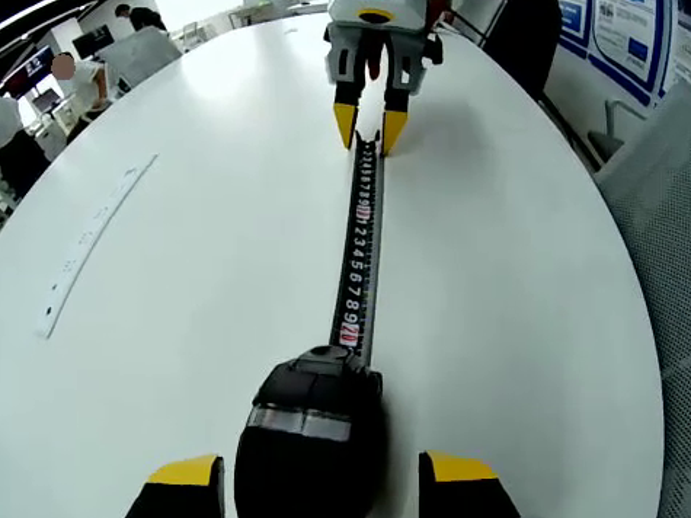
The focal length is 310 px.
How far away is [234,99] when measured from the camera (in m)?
0.460

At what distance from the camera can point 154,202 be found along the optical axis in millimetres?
302

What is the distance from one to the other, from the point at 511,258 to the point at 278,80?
49.0cm

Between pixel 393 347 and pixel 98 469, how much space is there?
23.5cm

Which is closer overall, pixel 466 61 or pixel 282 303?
pixel 282 303

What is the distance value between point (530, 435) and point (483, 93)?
0.468 metres

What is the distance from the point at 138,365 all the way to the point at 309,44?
0.827m

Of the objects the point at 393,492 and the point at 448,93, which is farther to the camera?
the point at 448,93

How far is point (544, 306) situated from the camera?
0.185 m

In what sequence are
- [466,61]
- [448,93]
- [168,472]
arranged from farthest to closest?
[466,61] → [448,93] → [168,472]

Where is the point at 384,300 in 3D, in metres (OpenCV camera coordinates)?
(0.025, 0.027, 0.199)

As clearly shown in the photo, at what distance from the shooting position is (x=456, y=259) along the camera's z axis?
0.215 metres

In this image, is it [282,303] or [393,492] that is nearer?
[393,492]

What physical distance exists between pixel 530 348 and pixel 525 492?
91 millimetres

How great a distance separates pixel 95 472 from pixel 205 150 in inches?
14.50

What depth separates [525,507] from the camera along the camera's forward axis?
0.359ft

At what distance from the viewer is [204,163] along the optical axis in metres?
0.333

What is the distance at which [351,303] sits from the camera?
0.196 m

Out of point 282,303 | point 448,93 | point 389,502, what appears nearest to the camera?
point 389,502

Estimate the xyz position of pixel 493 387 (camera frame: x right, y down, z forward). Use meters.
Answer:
(0.089, 0.073, 0.157)

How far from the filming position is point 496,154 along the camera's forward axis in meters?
0.296

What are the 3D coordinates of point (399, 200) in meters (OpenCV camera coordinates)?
(0.045, -0.050, 0.256)

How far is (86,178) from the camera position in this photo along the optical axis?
1.337ft
